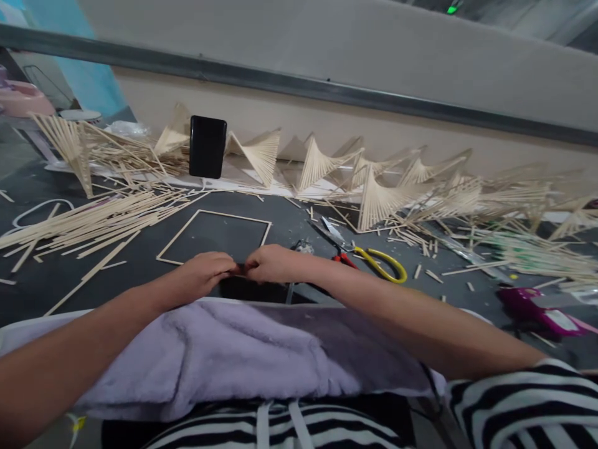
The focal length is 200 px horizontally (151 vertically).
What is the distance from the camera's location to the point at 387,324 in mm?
238

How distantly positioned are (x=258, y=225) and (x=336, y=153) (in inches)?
15.65

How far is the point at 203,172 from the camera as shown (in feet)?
1.41

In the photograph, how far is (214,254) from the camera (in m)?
0.28

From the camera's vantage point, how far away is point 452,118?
0.56m

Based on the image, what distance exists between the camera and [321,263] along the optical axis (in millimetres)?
250

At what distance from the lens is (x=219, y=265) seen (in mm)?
261

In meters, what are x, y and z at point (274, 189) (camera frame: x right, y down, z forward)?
(-0.068, -0.127, 0.531)

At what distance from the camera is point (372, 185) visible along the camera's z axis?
1.569ft

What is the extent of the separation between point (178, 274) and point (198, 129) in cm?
39.1

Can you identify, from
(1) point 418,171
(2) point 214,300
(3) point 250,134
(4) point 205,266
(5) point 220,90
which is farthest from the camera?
(1) point 418,171

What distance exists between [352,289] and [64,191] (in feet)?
1.92

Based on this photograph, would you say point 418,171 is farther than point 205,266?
Yes

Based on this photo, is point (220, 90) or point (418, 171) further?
point (418, 171)

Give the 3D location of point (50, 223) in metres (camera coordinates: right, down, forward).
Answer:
(-0.418, -0.003, 0.254)

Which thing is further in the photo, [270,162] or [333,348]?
[270,162]

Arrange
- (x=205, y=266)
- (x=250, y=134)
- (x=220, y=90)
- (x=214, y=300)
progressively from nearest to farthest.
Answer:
(x=205, y=266) < (x=214, y=300) < (x=220, y=90) < (x=250, y=134)

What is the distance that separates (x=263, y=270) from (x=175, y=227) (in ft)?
0.74

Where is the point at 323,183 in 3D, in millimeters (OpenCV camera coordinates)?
(67, -161, 615)

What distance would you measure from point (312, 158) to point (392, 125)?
0.795 ft

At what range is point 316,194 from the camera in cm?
56.5

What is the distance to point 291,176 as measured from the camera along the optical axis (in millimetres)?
606

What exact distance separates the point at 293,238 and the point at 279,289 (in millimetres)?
145
